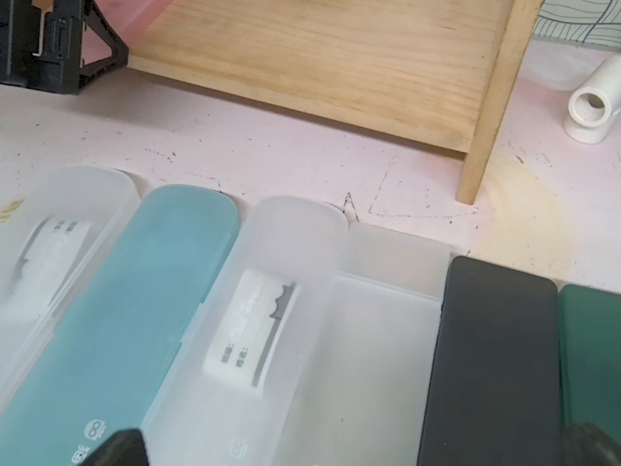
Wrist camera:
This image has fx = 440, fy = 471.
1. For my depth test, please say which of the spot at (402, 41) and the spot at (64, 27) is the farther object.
The spot at (402, 41).
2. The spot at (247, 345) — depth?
About 27.6 centimeters.
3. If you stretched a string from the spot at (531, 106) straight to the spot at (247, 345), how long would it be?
About 33.8 centimeters.
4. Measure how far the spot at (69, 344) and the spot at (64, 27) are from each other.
About 18.2 centimeters.
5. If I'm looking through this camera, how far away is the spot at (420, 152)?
About 38.0 centimeters.
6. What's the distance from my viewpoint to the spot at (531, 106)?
About 40.9 centimeters.
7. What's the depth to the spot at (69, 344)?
About 28.8 centimeters.
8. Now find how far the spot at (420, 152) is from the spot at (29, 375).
About 31.4 centimeters.
